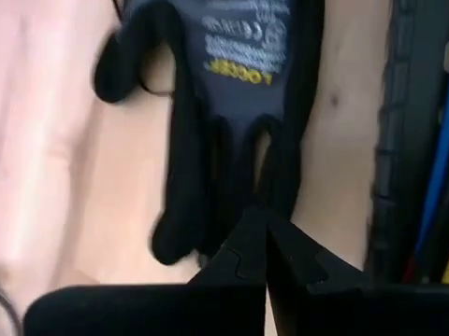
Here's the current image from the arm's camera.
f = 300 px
Depth-wise, the point at column 361, row 240 or the point at column 26, row 156: which comes first?
The point at column 361, row 240.

Camera distance of the black glove @ column 235, row 75?
14.2cm.

Camera-to-point at column 172, row 118 range?
14.5cm.

Let me check the distance from the point at column 14, row 36 to the black glove @ column 235, row 75.
18.1cm.

